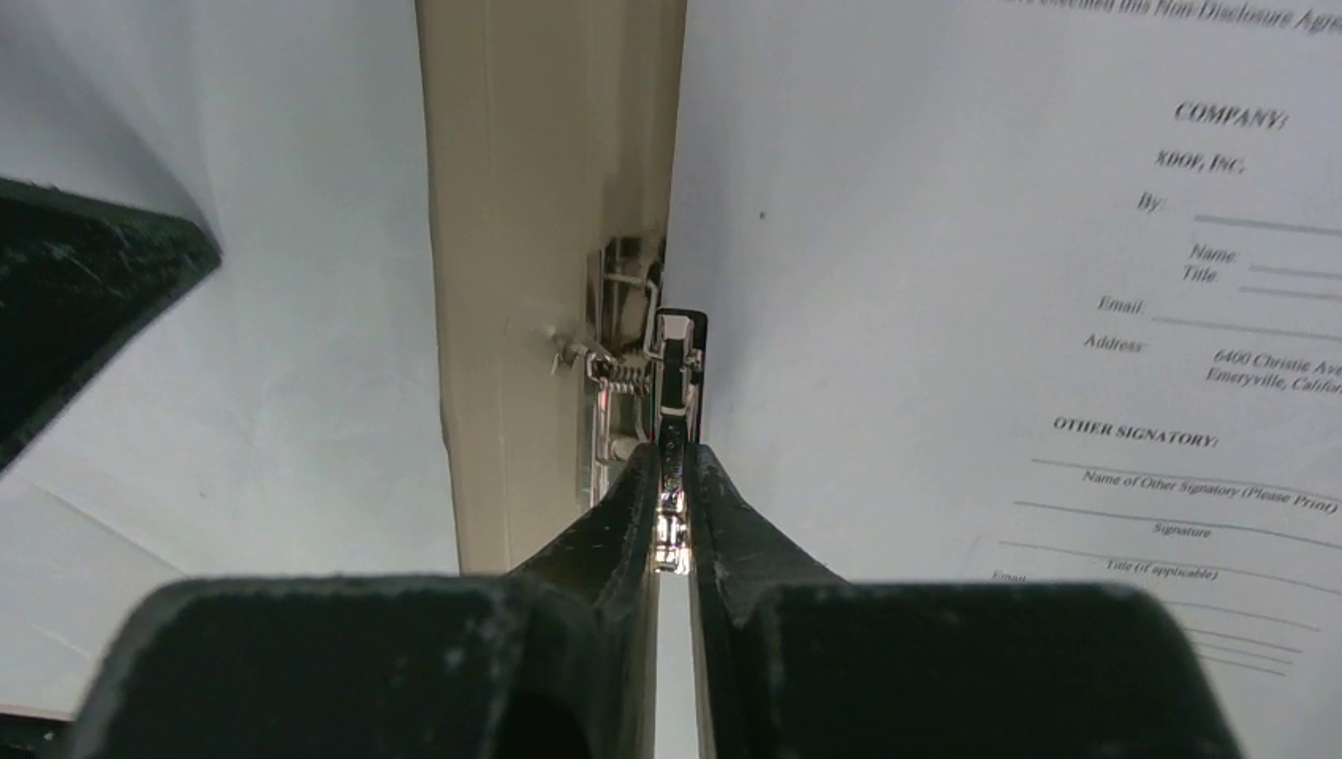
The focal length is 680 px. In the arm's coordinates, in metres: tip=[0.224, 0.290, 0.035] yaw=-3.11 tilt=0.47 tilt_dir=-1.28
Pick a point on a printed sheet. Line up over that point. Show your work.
Printed sheet: at (950, 237)
Where the gripper would land: (675, 427)
Error right in the picture ≈ 0.057 m
Error up in the picture ≈ 0.046 m
Picture right, in the arm's axes = (cos(yaw), sin(yaw)) = (cos(-3.11), sin(-3.11)) = (-1.000, -0.032)
Picture up, in the arm's axes = (-sin(yaw), cos(yaw)) = (0.032, -1.000)
Move = error right × picture right + error up × picture up = 0.057 × (-1.000, -0.032) + 0.046 × (0.032, -1.000) = (-0.056, -0.048) m
New position = tip + move = (0.224, 0.290) + (-0.056, -0.048) = (0.168, 0.242) m
Length of the move = √((-0.056)² + (-0.048)²) = 0.074 m
Already lined up (within 0.02 m)? 0.074 ≥ 0.02, so no
